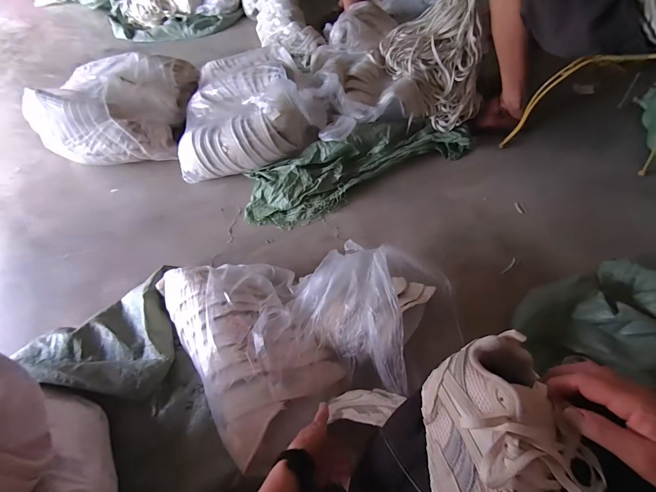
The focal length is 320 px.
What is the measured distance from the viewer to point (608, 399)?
26.9 cm

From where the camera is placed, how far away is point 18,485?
411mm

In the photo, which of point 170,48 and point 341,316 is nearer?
point 341,316

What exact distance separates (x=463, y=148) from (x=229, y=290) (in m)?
0.889

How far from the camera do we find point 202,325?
663mm

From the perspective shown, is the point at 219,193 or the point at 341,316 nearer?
the point at 341,316

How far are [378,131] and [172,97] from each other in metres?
0.686

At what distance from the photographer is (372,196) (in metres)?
1.022

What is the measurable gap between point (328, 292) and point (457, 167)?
2.274ft

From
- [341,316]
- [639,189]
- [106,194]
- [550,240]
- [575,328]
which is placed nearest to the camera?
[341,316]

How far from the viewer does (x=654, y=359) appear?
2.169ft

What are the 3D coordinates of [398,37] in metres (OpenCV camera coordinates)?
(0.238, -0.698, 1.081)

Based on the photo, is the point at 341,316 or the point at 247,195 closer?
the point at 341,316

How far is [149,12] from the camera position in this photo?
1.595 metres

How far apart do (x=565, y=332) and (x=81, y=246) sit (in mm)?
1278

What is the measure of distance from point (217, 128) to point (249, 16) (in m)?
1.025

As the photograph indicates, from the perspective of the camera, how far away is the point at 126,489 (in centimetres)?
62.0

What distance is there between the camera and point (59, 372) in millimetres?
653

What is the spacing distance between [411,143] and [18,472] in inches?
45.06

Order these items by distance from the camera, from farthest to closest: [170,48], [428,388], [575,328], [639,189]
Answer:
[170,48]
[639,189]
[575,328]
[428,388]

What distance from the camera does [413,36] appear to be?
106.6 centimetres

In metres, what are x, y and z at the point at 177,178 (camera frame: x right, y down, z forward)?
(-0.487, -0.219, 1.059)

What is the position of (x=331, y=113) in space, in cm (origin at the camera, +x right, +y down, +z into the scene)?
(1.4, -44.7, 108.8)
